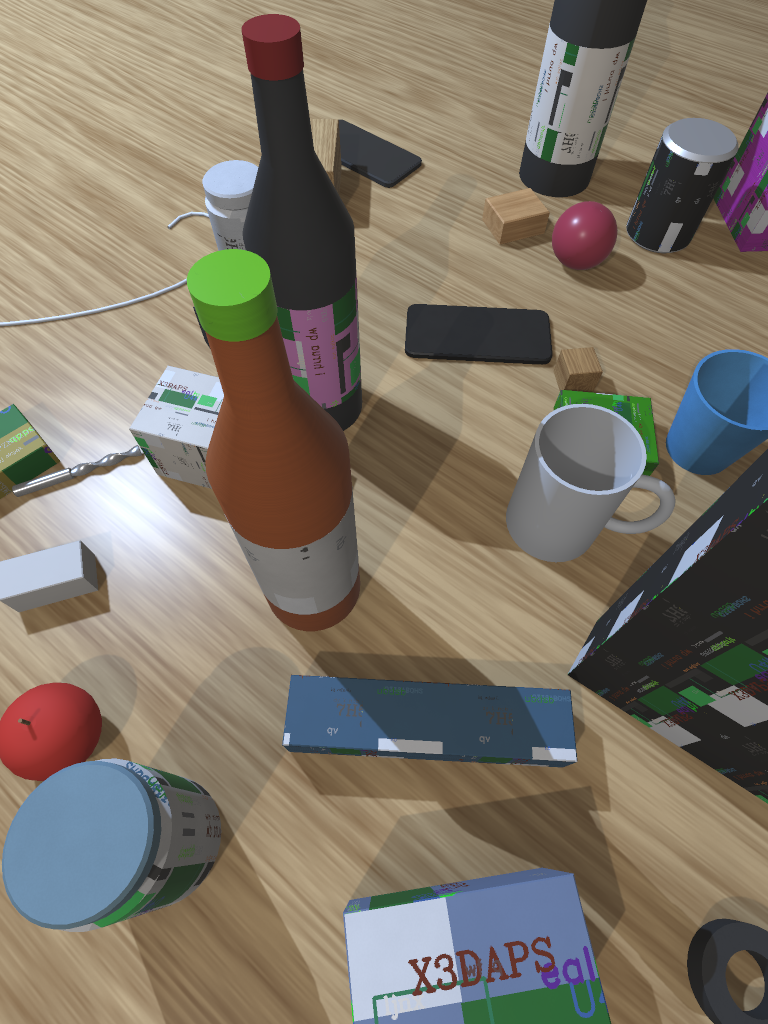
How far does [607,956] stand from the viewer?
0.363m

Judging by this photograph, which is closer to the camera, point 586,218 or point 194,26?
point 586,218

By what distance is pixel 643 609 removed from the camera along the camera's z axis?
316 millimetres

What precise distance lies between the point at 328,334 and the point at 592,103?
1.445ft

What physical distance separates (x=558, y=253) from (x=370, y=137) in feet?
1.047

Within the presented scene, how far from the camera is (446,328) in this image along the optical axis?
605 mm

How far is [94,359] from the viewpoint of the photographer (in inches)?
23.40

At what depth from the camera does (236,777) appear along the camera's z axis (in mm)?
411

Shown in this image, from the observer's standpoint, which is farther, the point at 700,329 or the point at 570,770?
the point at 700,329

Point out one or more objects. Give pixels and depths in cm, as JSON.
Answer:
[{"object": "bottle", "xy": [275, 451], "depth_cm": 27.4}]

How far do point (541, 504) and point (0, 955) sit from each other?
450 mm

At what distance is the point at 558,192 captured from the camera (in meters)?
0.716

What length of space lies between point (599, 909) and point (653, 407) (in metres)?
0.418

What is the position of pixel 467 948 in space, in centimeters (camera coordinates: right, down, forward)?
(4.3, 22.4, 30.5)

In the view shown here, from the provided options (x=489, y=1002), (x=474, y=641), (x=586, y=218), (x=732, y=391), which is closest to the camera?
(x=489, y=1002)

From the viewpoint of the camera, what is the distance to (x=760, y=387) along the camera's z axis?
50.0 centimetres

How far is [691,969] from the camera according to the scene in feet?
1.167

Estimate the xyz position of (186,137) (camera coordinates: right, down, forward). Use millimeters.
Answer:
(-259, -492, 780)
